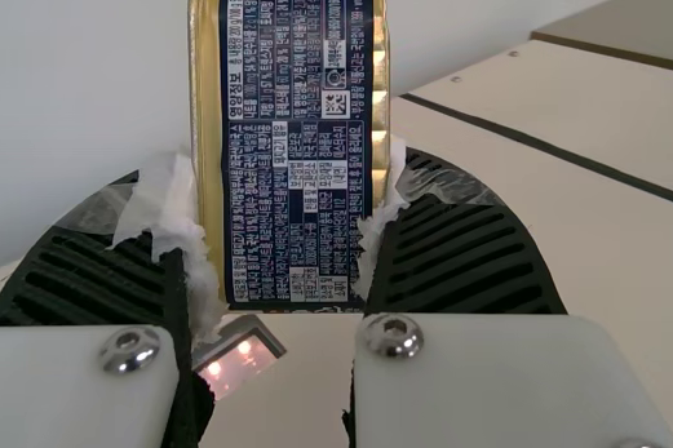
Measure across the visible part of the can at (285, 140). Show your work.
Physical span: about 4.5 cm
Edge pixels: (191, 140), (389, 140)
Apparent span = 389 - 191 = 198 px
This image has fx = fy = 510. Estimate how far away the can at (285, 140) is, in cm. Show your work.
Depth = focal length * physical span / apparent span = 510 * 4.5 / 198 = 11.6 cm
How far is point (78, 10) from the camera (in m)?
0.472
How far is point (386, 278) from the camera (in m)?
0.089
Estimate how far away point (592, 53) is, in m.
0.770
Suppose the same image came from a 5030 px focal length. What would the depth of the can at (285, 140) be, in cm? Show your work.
Depth = focal length * physical span / apparent span = 5030 * 4.5 / 198 = 114.3 cm
